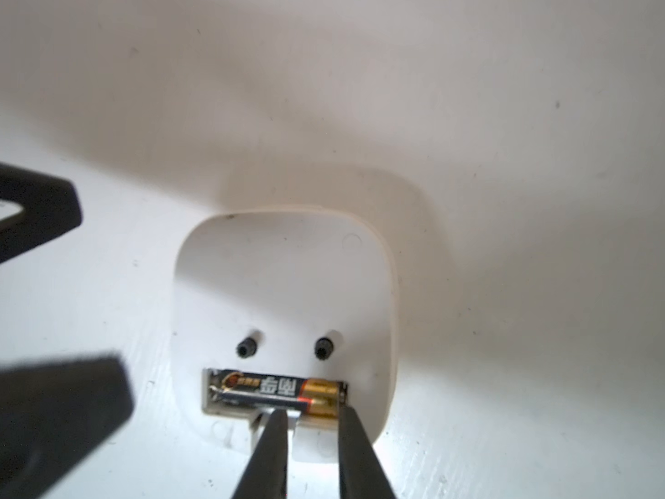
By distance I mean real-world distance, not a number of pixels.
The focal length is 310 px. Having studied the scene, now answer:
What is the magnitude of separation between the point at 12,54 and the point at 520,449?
13.07 inches

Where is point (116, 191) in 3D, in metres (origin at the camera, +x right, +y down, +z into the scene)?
(-0.118, -0.029, 0.157)

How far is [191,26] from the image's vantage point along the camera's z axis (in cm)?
15.7

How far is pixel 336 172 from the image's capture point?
0.15 m

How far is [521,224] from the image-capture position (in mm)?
140

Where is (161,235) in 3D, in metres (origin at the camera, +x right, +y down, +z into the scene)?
(-0.090, -0.007, 0.154)

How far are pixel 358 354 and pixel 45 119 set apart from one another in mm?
212

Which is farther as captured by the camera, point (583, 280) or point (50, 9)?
point (50, 9)

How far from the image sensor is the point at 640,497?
133 mm

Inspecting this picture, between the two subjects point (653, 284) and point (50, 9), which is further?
point (50, 9)

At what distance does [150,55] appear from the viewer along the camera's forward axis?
159 mm

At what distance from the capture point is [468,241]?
14.1 cm

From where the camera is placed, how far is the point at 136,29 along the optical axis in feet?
0.53

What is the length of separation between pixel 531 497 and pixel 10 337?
27.7 cm

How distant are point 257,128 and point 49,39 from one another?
0.14m

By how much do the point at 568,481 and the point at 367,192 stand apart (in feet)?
0.47

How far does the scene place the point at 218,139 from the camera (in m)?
0.15

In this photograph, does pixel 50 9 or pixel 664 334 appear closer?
pixel 664 334

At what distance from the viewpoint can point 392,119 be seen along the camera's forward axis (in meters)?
0.14

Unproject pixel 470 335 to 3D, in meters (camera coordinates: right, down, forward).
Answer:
(0.060, 0.036, 0.140)

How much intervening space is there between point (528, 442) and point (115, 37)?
10.94 inches
